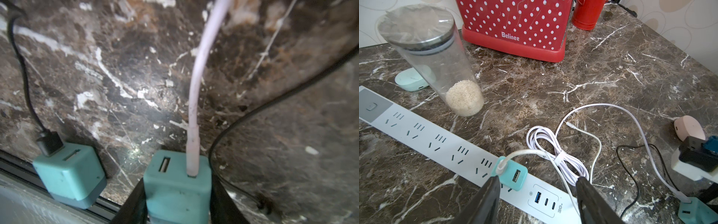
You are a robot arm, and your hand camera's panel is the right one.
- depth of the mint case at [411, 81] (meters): 0.248
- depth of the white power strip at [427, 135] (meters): 0.199
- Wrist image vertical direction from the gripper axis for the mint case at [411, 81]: up
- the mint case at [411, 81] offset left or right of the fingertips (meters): left: 0.248
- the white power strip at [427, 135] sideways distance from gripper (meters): left: 0.174
